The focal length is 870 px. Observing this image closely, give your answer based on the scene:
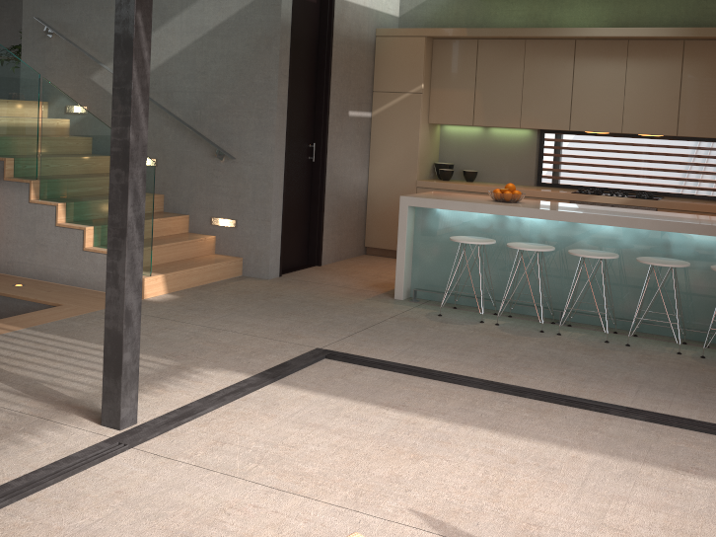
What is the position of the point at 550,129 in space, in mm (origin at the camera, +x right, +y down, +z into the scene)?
(2029, -1459, 9133)

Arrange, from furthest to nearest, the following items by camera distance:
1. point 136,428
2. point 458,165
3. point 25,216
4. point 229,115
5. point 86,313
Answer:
1. point 458,165
2. point 229,115
3. point 25,216
4. point 86,313
5. point 136,428

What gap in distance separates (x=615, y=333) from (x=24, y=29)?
6835mm

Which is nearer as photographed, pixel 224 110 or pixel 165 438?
pixel 165 438

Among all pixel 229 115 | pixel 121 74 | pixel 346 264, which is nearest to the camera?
pixel 121 74

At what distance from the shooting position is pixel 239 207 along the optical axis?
325 inches

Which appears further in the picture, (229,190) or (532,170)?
(532,170)

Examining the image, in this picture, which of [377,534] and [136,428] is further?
[136,428]

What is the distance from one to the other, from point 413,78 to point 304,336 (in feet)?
14.0

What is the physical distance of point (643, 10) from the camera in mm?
8904

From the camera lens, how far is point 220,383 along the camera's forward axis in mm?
5039

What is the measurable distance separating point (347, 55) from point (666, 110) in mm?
3259

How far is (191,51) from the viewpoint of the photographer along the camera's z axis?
8.27 meters

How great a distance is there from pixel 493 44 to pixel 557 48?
0.69 m

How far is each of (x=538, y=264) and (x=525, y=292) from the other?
27 cm

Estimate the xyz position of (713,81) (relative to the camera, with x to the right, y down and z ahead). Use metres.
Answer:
(3.43, -1.80, 8.36)

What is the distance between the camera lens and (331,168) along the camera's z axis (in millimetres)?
9053

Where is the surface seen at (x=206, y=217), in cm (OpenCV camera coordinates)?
(-147, -49, 843)

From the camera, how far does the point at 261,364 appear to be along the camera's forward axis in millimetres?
5456

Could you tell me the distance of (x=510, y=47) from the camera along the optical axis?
9.17 metres

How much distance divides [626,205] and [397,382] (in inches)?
170

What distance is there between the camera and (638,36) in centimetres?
838

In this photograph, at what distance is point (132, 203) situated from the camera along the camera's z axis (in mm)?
4072
